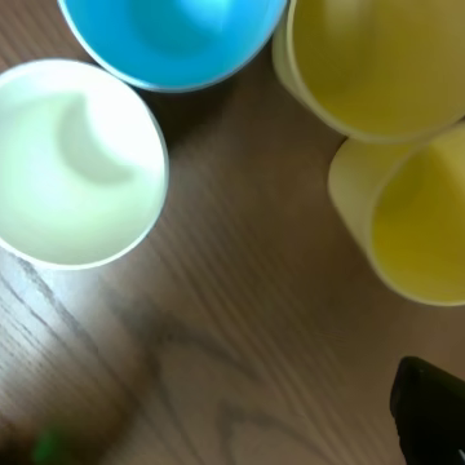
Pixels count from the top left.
Suppose the robot is aiming for the white cup at <65, 163> but is positioned above the yellow cup at <455, 202> by mistake. To fix this, should it move right or left?
Answer: left
In the camera image, the yellow cup at <455, 202> is present on which side of the white cup at <65, 163>: right or left?
Answer: right
